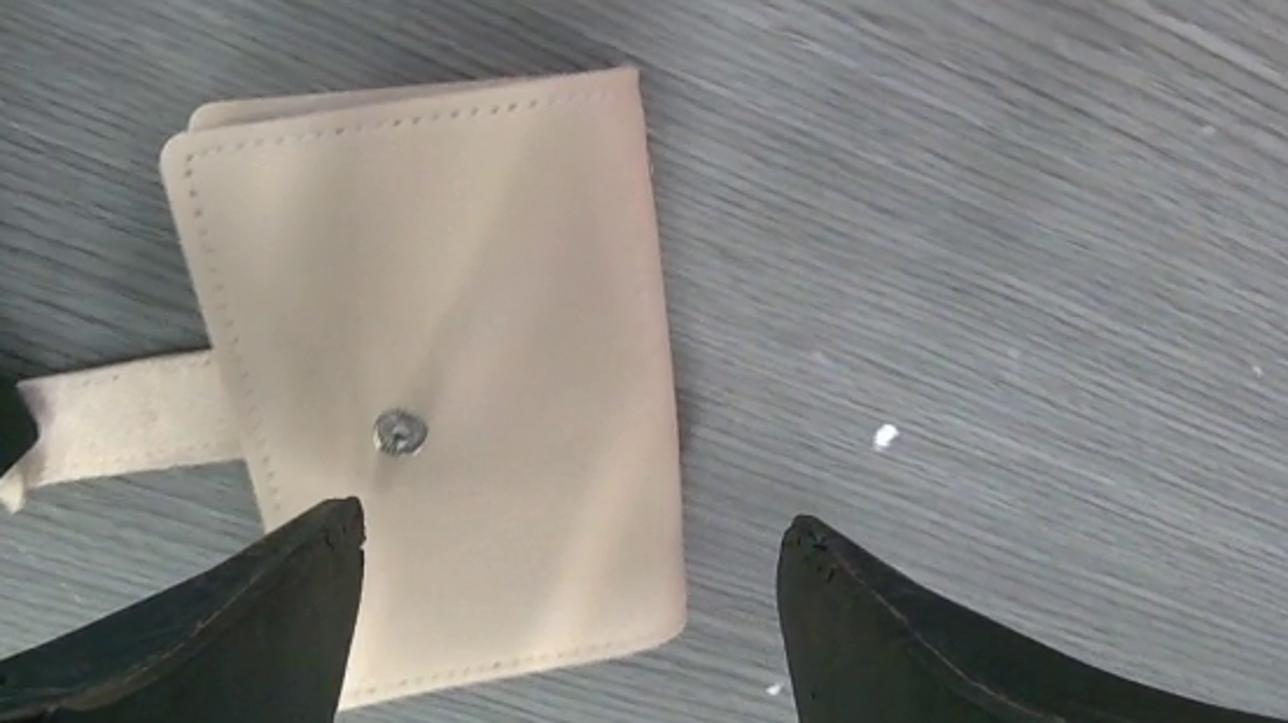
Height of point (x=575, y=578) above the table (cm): 1.7
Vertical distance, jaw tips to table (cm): 3.3
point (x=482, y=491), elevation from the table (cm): 1.6
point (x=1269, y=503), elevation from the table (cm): 0.0
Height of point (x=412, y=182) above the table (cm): 1.7
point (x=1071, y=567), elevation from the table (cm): 0.0
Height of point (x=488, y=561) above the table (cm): 1.7
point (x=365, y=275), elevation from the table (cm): 1.7
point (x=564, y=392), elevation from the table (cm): 1.7
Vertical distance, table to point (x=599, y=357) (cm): 1.6
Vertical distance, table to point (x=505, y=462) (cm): 1.7
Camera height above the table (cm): 16.9
